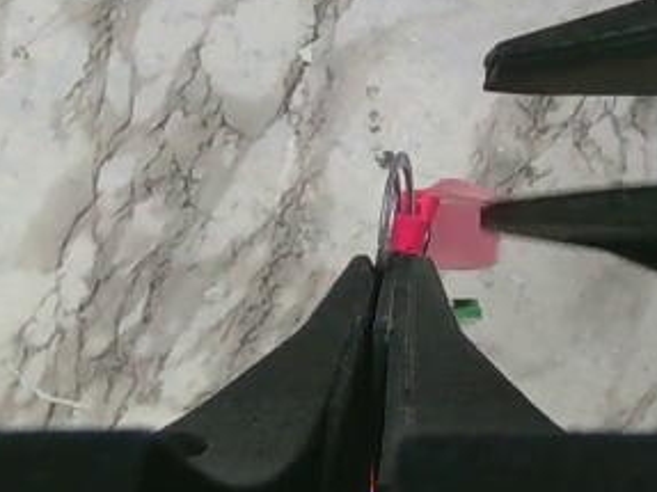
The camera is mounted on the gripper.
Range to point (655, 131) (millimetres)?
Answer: It's roughly 441 mm from the lens.
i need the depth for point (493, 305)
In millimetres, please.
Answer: I'd say 425 mm.
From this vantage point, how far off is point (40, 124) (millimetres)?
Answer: Maybe 427 mm.
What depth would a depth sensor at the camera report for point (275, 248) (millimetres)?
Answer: Around 424 mm.
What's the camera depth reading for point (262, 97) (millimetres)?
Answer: Point (262, 97) sits about 434 mm away.
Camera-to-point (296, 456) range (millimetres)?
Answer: I'd estimate 70 mm.
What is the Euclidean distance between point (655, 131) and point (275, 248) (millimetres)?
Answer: I get 200 mm.
